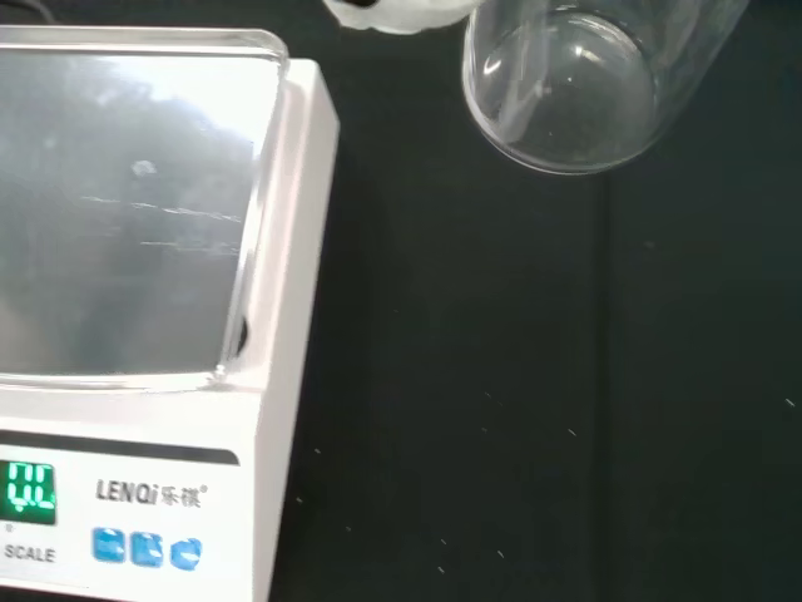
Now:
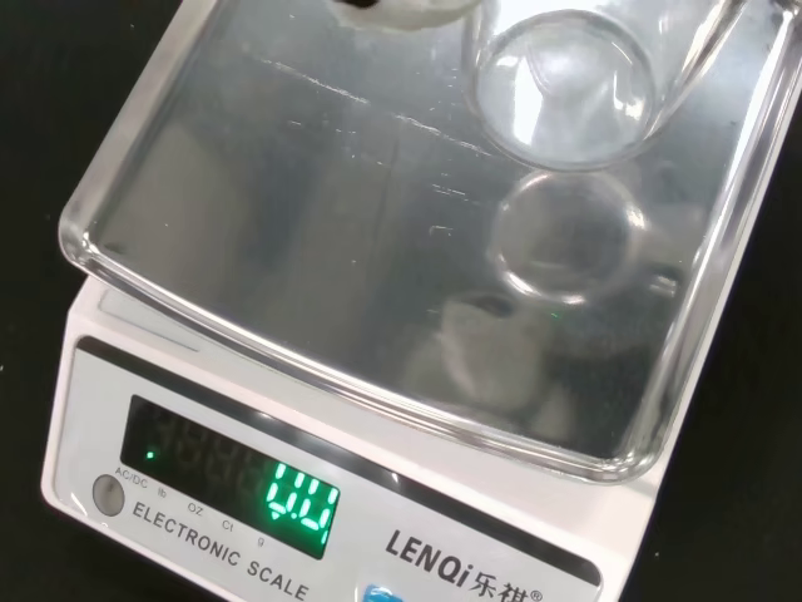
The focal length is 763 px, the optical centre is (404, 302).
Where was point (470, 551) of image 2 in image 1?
[152, 474]
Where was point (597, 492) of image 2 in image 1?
[216, 399]
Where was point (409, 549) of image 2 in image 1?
[112, 491]
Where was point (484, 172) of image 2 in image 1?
[100, 215]
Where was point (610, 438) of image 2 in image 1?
[208, 359]
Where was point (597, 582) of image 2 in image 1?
[236, 462]
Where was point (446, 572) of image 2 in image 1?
[142, 497]
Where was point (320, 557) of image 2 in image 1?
[54, 523]
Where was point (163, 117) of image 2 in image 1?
out of view
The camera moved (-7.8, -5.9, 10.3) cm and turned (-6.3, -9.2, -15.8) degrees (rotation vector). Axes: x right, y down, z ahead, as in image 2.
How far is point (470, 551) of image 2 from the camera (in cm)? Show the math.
Same point in image 1: (152, 474)
Lens distortion: small
Without the rotation = (152, 474) rotated by (6.3, 9.2, 15.8) degrees = (260, 329)
Parallax in y = 329 - 551 = -222 px
Pixels from centre = 329 - 302 = 27 px
Depth = (focal length * move down - pixels from centre * move ahead) / parallax = (763 * (-5.9) - 27 * 10.3) / (-222) = (-4501.7 - 278.1) / (-222) = -4779.8 / (-222) = 21.5 cm
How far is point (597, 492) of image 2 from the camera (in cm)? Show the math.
Same point in image 1: (216, 399)
Lens distortion: small
Without the rotation = (216, 399) rotated by (6.3, 9.2, 15.8) degrees = (334, 277)
Parallax in x = 334 - 597 = -263 px
Pixels from centre = 334 - 404 = -70 px
Depth = (focal length * move right - pixels from centre * move ahead) / parallax = (763 * (-7.8) - (-70) * 10.3) / (-263) = (-5951.4 - (-721)) / (-263) = -5230.4 / (-263) = 19.9 cm
